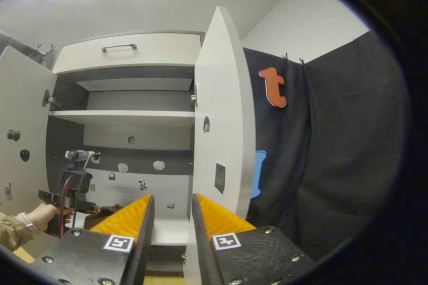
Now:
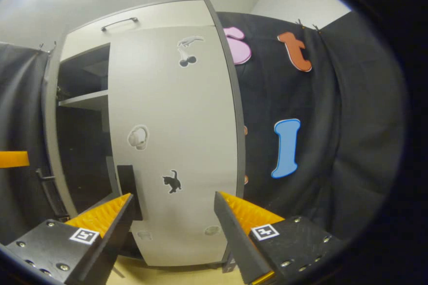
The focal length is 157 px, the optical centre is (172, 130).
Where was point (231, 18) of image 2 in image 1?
hidden
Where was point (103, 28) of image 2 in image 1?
[104, 49]
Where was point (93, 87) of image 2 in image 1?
[80, 100]
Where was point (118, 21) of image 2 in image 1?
[119, 45]
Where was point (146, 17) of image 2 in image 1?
[144, 46]
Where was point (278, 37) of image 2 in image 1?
[260, 72]
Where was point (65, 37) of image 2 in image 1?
[66, 48]
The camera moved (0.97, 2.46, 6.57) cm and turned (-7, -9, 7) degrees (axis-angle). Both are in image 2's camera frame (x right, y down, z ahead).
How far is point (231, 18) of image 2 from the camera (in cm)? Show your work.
Match in image 1: hidden, so can't triangulate
Depth by eye ≈ 55.2 cm
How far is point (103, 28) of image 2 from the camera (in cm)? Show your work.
Match in image 1: (104, 49)
Lens distortion: too large to triangulate
Depth by eye ≈ 35.5 cm
